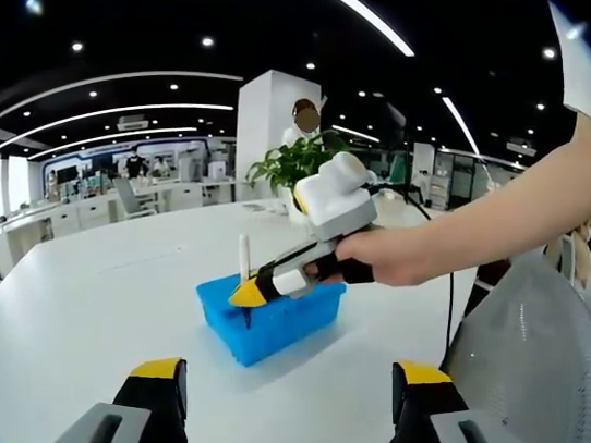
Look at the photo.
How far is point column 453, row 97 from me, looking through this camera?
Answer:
266.9cm.
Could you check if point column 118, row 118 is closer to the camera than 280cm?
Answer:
No.
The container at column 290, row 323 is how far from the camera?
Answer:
23.7cm.
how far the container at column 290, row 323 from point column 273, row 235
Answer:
45.0cm.
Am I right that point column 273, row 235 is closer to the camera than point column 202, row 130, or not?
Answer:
Yes.
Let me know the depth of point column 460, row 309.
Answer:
31.2cm.
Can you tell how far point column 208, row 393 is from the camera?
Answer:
16.8cm.
